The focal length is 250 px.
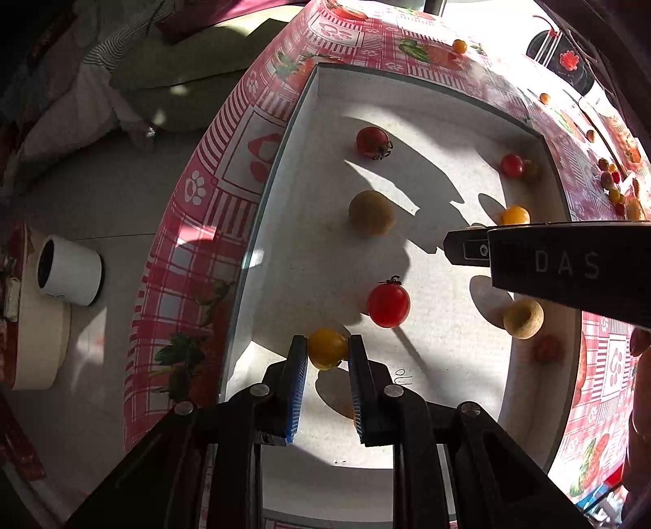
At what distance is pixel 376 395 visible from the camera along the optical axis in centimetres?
7.7

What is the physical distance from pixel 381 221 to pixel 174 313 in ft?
0.39

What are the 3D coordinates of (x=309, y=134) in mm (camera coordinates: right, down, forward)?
(-13, -105, 164)

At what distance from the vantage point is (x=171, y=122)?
2.230 feet

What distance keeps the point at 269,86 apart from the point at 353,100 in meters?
0.07

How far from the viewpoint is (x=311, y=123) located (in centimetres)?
16.5

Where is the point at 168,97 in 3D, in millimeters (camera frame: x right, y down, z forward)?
(-544, -617, 562)

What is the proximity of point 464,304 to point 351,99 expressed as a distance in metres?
0.18

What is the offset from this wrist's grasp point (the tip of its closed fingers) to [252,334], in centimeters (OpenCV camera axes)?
(-4.2, -0.3, 0.3)

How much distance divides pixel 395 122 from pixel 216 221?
0.15 metres

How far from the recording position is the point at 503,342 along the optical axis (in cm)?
13.2

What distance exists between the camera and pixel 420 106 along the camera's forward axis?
0.539 ft

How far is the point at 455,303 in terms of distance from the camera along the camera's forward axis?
0.451ft

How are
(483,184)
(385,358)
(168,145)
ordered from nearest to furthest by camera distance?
(385,358)
(483,184)
(168,145)

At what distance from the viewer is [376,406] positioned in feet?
0.24

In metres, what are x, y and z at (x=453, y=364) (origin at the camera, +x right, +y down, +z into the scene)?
(0.075, 0.051, 0.129)

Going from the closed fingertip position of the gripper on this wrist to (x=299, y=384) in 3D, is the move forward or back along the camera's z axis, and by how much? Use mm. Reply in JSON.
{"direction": "back", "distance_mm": 46}

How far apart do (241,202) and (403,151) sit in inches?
4.69

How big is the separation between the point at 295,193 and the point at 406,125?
111 mm

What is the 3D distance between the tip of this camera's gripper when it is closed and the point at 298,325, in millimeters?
18

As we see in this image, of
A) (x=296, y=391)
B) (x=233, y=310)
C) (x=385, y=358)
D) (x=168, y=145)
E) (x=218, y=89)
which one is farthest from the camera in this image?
(x=168, y=145)

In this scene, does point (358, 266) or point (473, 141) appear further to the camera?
point (473, 141)

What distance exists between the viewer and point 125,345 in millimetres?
685

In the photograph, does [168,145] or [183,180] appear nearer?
[183,180]

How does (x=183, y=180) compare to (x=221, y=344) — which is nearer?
(x=183, y=180)

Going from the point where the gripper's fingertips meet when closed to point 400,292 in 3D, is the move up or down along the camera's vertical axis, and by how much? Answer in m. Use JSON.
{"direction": "up", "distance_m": 0.028}

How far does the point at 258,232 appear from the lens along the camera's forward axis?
0.12 meters
